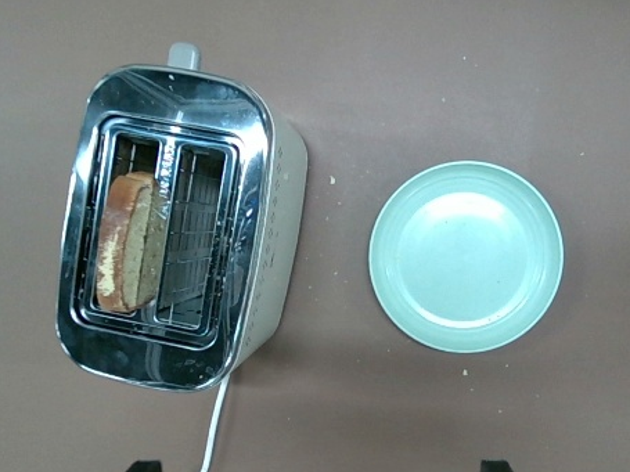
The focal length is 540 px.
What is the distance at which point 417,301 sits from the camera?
1.860 ft

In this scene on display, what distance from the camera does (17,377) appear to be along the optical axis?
0.645 metres

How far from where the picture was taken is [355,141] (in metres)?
0.581

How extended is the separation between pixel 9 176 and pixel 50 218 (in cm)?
6.7

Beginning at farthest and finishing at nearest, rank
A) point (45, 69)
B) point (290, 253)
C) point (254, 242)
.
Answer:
point (45, 69) → point (290, 253) → point (254, 242)

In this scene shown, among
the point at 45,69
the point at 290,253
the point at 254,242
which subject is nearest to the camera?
the point at 254,242

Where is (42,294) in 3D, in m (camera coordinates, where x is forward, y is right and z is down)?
(0.637, -0.312, 0.068)

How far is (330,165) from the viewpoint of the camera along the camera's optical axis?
585 millimetres

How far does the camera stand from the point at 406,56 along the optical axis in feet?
1.873

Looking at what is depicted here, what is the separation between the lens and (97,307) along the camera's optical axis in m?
0.430

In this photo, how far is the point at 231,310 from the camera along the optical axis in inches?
16.45

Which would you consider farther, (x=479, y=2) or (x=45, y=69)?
(x=45, y=69)

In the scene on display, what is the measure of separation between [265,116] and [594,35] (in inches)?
14.57

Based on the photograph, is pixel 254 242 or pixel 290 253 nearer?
pixel 254 242

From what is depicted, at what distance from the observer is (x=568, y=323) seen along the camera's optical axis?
55.0 cm

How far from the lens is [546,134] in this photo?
55.1 cm

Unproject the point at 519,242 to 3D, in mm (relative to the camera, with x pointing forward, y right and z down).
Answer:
(550, 216, 7)

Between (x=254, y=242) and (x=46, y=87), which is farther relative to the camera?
(x=46, y=87)

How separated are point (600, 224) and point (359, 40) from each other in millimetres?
321

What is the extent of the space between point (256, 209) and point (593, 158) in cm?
36.5

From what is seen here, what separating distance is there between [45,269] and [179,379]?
0.996 ft

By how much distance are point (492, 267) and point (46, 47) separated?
54.6cm

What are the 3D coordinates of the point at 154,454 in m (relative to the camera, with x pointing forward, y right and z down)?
(0.623, -0.186, 0.255)
